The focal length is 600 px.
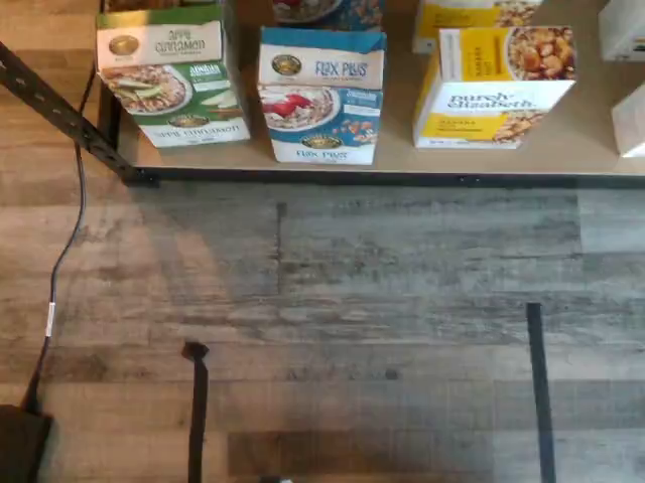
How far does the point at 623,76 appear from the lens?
2.724 ft

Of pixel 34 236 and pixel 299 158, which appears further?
pixel 34 236

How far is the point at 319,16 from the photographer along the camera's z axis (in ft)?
2.32

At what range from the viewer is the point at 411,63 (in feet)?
2.71

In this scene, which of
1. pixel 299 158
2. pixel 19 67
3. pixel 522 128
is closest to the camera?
pixel 19 67

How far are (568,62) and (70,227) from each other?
0.68 metres

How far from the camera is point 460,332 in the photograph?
83.6 centimetres

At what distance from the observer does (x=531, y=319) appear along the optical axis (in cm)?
83.9

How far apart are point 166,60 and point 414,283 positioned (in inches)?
17.25

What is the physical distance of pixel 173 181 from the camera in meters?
0.88

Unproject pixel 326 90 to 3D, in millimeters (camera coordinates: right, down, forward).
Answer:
(-5, -162, 608)

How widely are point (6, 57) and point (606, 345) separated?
782 mm

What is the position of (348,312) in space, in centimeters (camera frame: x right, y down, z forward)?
(2.4, 8.4, 84.3)

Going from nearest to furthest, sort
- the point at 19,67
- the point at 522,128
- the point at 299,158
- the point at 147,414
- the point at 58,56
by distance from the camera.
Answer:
1. the point at 19,67
2. the point at 522,128
3. the point at 299,158
4. the point at 147,414
5. the point at 58,56

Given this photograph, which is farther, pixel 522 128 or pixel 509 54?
pixel 522 128

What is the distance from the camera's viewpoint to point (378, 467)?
0.81 metres

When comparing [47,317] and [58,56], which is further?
[58,56]

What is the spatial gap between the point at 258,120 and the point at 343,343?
0.32m

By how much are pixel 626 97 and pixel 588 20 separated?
4.86 inches

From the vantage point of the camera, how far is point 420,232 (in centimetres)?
86.1

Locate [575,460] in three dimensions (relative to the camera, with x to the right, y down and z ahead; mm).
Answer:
(323, 275, 809)

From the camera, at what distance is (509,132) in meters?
0.73
